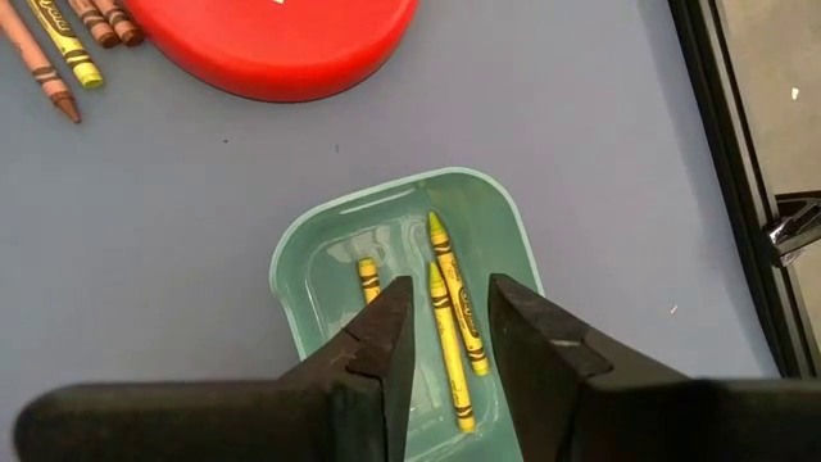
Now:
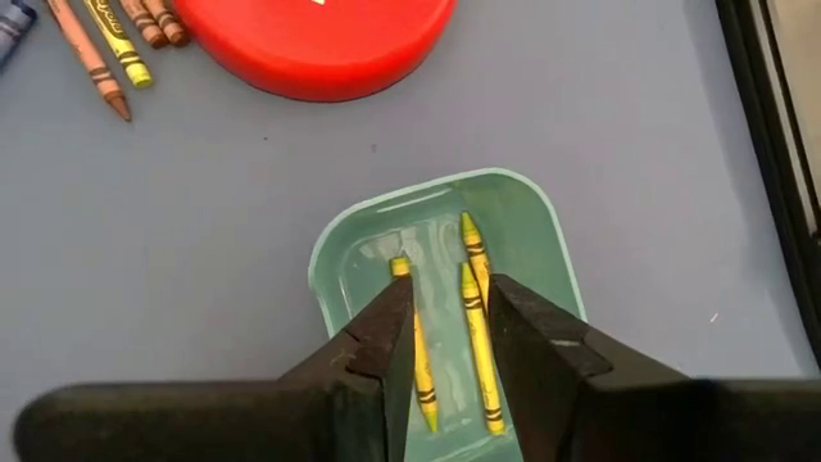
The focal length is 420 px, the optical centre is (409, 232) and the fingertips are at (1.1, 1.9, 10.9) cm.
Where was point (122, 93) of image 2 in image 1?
[69, 93]
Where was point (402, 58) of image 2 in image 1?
[365, 57]
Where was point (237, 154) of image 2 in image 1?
[196, 157]
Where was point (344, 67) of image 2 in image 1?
[307, 67]
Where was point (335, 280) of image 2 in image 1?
[300, 283]
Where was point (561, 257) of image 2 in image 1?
[525, 256]
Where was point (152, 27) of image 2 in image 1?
[101, 25]
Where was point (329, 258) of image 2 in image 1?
[291, 261]
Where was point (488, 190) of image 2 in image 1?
[453, 189]
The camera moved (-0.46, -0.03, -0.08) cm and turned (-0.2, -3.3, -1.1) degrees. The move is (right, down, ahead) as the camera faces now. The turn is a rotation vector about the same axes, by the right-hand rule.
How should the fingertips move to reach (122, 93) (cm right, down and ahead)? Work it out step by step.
Match in image 1: (69, 93)
Lens distortion: small
Without the rotation = (69, 93) rotated by (0.2, 3.3, 1.1) degrees = (110, 91)
Parallax in x = 110 − 122 = -12 px
Pixels from centre = 110 − 409 = -299 px
Depth = (focal length × move right − pixels from centre × move ahead) / parallax = (420 × (-0.46) − (-299) × (-0.08)) / (-12) = (-193.2 − 23.92) / (-12) = -217.12 / (-12) = 18.1 cm
Right of the camera ≈ -12.5 cm
Down from the camera ≈ -6.1 cm
Offset = (right, down, depth) − fingertips = (-12.5, -6.1, 18.1) − (1.1, 1.9, 10.9) = (-13.6, -8.0, 7.2) cm
Between the fingers? no
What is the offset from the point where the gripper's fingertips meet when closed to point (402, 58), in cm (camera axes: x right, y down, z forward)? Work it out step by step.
Match in image 1: (365, 57)
Lens distortion: small
Without the rotation = (365, 57) rotated by (0.2, 3.3, 1.1) degrees = (393, 55)
Parallax in x = 393 − 402 = -9 px, too small to triangulate
Depth ≈ 19.8 cm
Right of the camera = (x − centre x) × depth / focal length = (402 − 409) × 19.8 / 420 = -0.3 cm
Down from the camera = (y − centre y) × depth / focal length = (58 − 232) × 19.8 / 420 = -8.2 cm
Offset = (right, down, depth) − fingertips = (-0.3, -8.2, 19.8) − (1.1, 1.9, 10.9) = (-1.4, -10.1, 8.9) cm
Between the fingers? no
